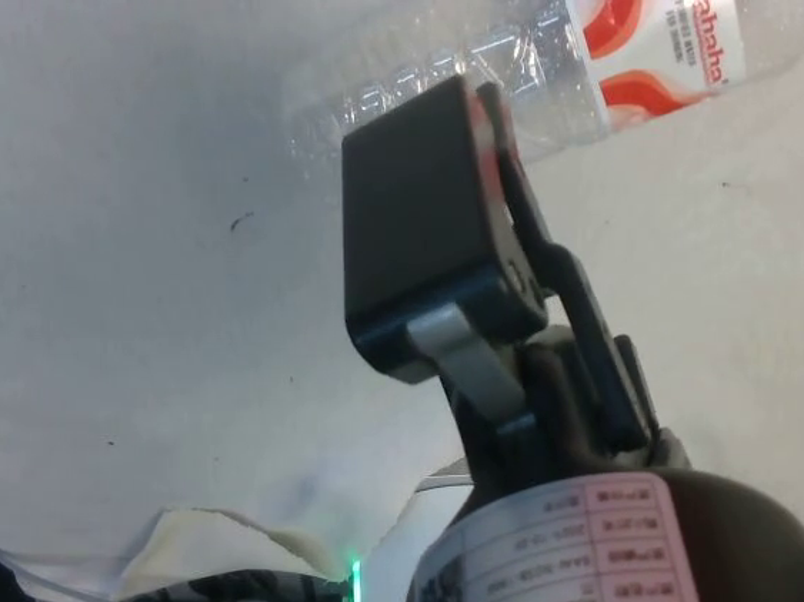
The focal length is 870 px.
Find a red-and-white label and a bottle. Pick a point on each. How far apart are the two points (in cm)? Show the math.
Red-and-white label: at (661, 56), depth ≈ 28.0 cm
Bottle: at (584, 70), depth ≈ 28.5 cm
Difference across the image ≈ 2.4 cm
Depth difference = 28.5 - 28.0 = 0.5 cm
Total distance = √(difference across the image² + depth difference²) = √(2.4² + 0.5²) = 2.5 cm
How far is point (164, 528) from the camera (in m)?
0.621
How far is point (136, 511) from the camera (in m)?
0.614
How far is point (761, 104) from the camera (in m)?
0.371
